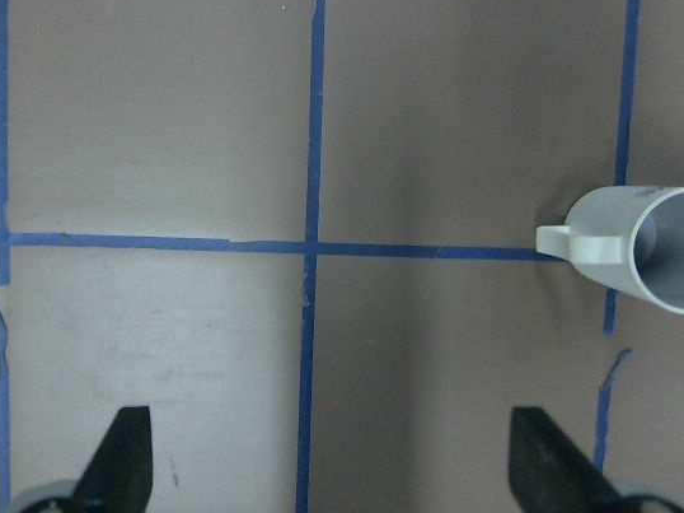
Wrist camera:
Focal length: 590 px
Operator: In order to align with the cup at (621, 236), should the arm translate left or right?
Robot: right
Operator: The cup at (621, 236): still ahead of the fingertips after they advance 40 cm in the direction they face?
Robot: no
